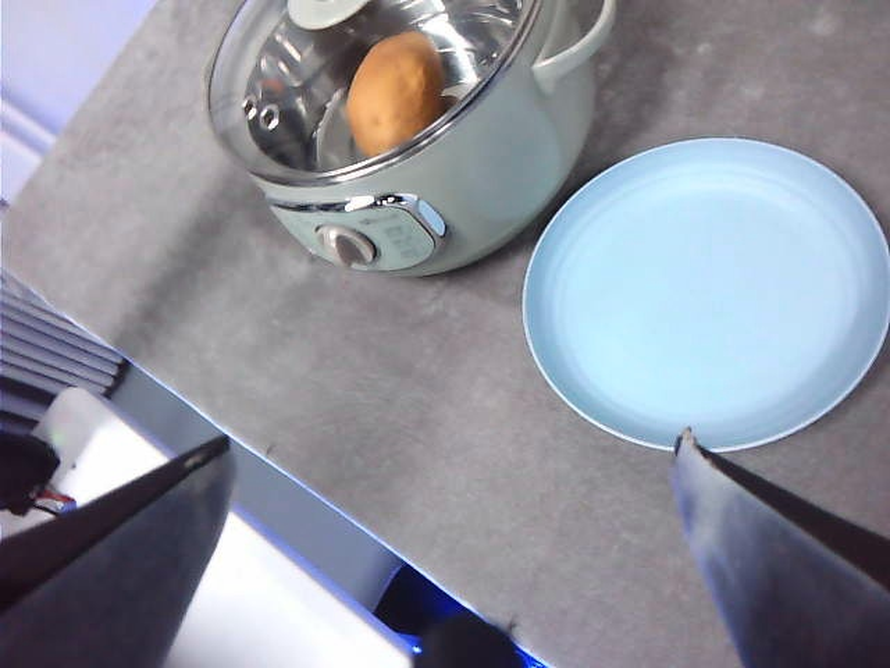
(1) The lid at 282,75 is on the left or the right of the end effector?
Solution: left
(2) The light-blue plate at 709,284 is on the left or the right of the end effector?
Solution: right
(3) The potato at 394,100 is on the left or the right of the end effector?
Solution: left
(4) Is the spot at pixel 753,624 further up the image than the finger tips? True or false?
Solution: false
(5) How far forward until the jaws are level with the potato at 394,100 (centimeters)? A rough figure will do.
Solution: 32
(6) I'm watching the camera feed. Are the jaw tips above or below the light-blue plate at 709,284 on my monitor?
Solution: below
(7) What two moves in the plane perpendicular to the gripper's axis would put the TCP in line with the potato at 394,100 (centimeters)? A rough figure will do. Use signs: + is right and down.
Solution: (-4, -6)
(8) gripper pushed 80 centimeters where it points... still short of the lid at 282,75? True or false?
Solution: false
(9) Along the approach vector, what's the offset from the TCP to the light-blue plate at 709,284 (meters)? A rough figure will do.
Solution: 0.25
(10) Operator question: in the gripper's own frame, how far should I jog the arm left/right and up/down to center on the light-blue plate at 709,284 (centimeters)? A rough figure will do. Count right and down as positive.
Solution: (15, 4)
